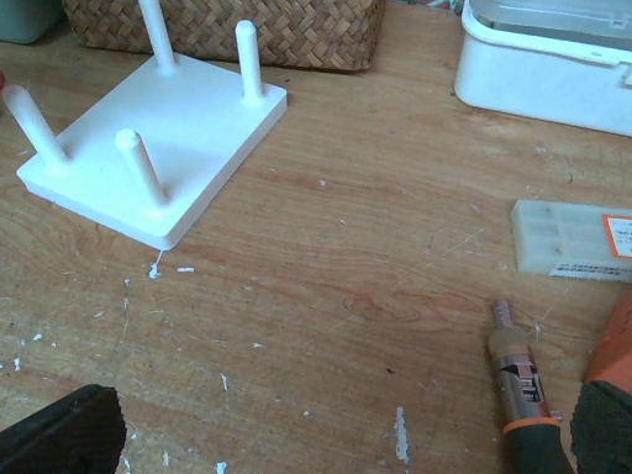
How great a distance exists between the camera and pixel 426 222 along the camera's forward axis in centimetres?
32.1

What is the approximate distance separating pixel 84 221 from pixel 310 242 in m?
0.149

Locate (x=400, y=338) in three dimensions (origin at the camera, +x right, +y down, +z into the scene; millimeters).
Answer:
(48, 58, 272)

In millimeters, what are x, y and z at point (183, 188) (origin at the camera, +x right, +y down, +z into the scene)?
(-86, -32, 318)

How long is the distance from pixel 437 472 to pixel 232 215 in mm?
197

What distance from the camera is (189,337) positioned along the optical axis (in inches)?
10.74

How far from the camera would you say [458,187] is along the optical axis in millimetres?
340

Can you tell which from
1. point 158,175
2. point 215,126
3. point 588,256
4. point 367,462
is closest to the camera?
point 367,462

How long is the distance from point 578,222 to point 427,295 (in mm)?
111

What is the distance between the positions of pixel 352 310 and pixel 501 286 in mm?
95

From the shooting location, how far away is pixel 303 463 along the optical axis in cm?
23.4

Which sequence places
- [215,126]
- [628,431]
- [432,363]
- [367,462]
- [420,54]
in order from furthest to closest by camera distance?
[420,54] → [215,126] → [432,363] → [367,462] → [628,431]

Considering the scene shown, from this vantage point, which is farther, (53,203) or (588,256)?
(53,203)

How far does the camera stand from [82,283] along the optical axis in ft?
0.963

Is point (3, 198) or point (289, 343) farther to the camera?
point (3, 198)

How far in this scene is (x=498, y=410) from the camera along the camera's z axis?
247 millimetres

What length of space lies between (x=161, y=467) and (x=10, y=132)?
279 millimetres

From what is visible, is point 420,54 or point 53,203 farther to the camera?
point 420,54

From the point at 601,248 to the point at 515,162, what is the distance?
96 mm

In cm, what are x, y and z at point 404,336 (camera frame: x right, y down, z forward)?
(5.1, 5.7, 27.3)

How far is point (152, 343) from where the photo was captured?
0.889 ft

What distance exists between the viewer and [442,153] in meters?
0.359

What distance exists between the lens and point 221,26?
15.05 inches
